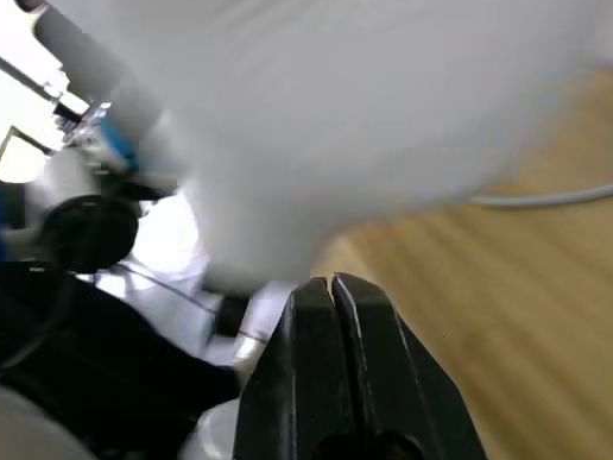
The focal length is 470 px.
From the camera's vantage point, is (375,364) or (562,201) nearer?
(375,364)

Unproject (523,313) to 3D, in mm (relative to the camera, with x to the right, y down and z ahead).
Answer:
(140, 54, 302)

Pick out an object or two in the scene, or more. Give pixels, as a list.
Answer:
- blurred white heater [386, 99]

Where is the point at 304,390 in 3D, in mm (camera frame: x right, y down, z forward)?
(0, 22, 63)

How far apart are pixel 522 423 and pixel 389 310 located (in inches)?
9.42

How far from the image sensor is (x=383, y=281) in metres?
0.394

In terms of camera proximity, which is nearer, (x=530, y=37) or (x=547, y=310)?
(x=530, y=37)

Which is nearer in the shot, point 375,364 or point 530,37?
point 375,364

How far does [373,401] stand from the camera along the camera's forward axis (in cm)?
6.2

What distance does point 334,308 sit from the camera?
8.0 cm

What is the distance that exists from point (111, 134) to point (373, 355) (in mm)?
259

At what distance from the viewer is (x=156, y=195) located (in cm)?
30.6

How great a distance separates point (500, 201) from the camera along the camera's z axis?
357mm

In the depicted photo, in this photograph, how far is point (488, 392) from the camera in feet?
0.945

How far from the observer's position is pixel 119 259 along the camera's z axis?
30.7 centimetres

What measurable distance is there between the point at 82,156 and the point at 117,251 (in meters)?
0.065

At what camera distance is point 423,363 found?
0.070 m
